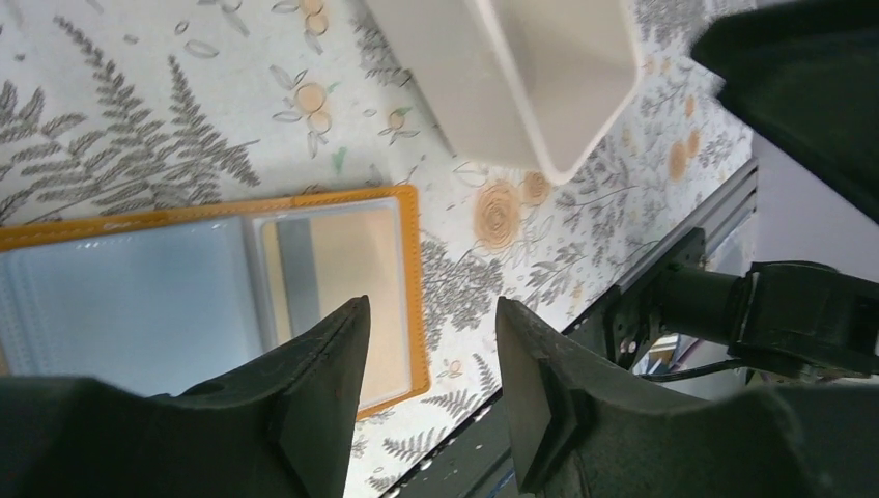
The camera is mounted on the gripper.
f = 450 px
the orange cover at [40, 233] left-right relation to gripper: Left.
